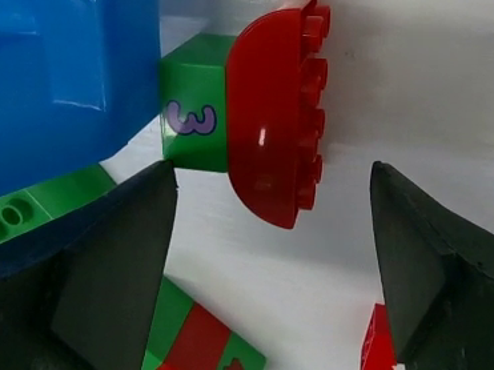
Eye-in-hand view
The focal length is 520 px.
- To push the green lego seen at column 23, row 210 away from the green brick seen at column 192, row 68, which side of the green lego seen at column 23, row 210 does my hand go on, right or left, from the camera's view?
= right
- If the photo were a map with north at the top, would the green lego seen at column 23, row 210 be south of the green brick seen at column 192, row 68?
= yes
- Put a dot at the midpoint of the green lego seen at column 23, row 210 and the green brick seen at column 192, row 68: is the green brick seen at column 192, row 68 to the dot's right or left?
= right
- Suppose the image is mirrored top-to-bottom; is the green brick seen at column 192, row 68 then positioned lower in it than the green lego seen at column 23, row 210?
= yes
